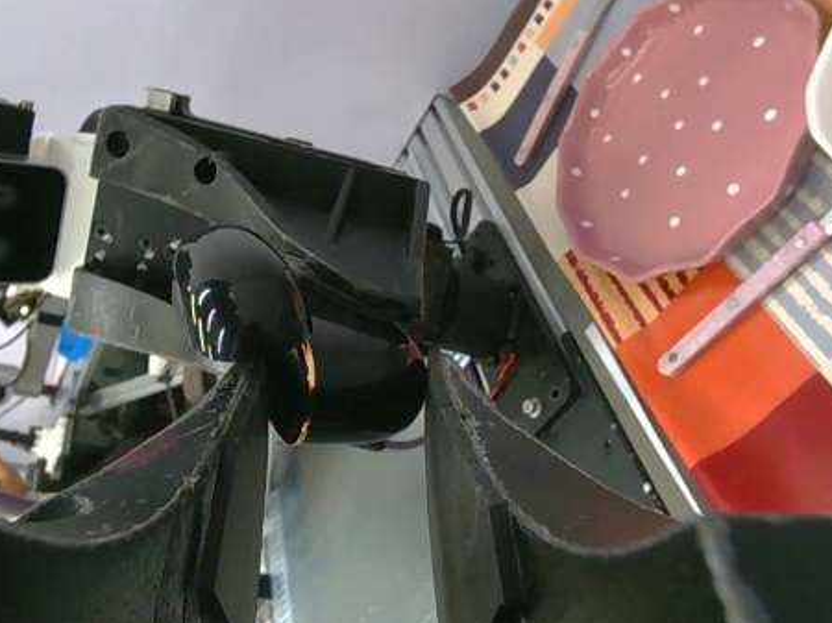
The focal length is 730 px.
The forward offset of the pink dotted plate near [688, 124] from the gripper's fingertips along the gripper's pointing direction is 27.3 cm.
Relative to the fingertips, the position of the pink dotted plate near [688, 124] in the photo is higher.
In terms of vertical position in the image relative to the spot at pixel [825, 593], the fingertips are further up.
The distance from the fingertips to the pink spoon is 30.9 cm.
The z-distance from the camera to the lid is 13.7 cm.
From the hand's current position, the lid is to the left.
